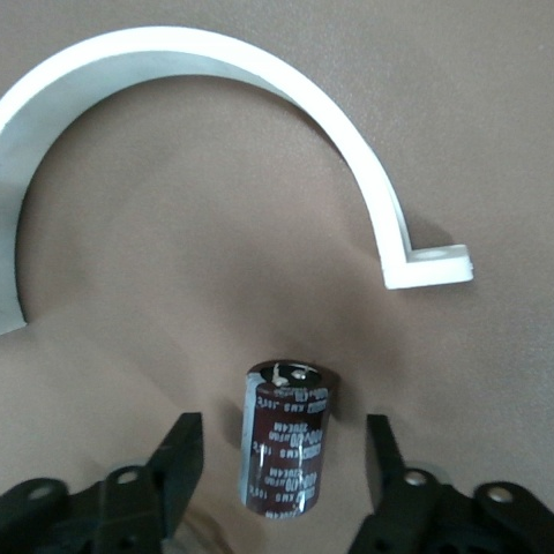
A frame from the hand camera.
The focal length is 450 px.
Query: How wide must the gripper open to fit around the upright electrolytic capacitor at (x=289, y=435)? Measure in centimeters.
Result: 2.7
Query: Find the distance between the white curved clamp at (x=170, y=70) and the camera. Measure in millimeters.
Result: 153
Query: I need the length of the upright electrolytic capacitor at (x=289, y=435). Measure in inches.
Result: 2.0
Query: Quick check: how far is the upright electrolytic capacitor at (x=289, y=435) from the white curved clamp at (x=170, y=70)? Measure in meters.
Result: 0.129
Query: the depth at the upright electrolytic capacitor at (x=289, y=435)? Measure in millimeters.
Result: 143
